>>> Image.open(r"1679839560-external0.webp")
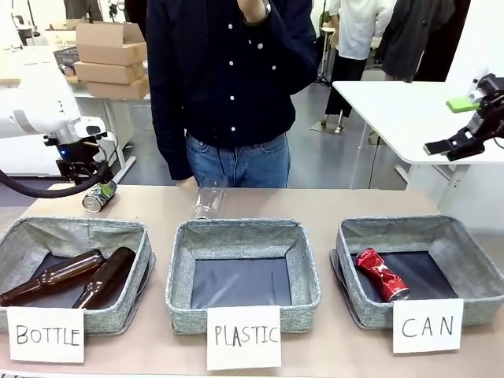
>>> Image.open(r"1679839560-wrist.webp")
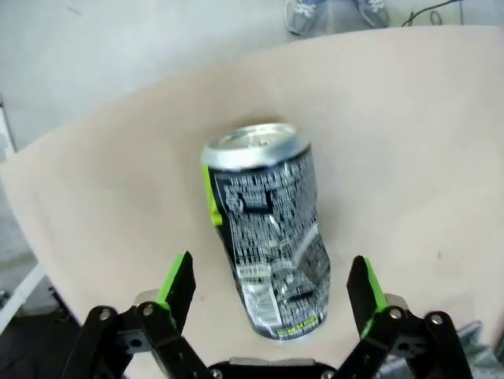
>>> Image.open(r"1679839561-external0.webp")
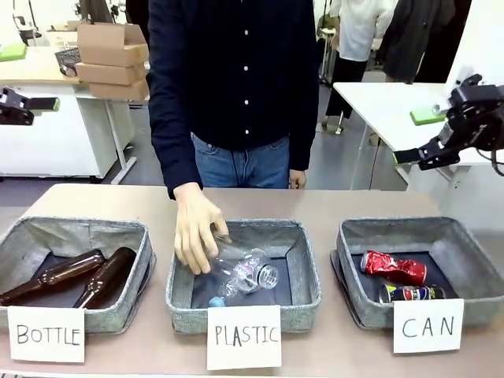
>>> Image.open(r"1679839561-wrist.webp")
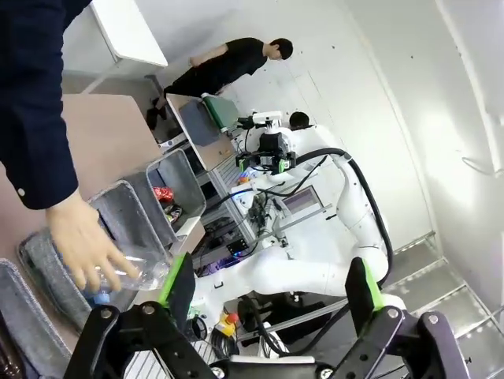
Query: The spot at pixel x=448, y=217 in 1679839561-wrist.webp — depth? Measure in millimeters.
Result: Its depth is about 2756 millimetres.
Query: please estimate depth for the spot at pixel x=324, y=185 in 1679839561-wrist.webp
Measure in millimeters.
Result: Around 3310 millimetres.
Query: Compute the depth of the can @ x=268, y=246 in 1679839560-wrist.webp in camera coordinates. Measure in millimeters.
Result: Around 128 millimetres.
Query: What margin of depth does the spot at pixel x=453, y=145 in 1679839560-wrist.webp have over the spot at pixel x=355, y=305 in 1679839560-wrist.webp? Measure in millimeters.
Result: 41 millimetres behind.
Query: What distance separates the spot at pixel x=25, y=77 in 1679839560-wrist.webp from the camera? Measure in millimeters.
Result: Roughly 884 millimetres.
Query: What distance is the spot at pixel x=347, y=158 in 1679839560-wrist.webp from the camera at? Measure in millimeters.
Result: About 165 millimetres.
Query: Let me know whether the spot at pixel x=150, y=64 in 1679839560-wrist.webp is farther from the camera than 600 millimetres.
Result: yes
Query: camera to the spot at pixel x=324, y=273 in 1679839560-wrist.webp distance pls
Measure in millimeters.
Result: Looks like 151 millimetres.
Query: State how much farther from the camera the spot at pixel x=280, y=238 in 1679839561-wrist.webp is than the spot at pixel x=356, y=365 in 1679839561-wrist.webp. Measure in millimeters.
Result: My estimate is 1826 millimetres.
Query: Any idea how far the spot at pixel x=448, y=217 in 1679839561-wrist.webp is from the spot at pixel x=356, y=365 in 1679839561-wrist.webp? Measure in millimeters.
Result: Approximately 3507 millimetres.
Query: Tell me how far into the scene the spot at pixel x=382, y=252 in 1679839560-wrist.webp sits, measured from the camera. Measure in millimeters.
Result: Estimated at 191 millimetres.
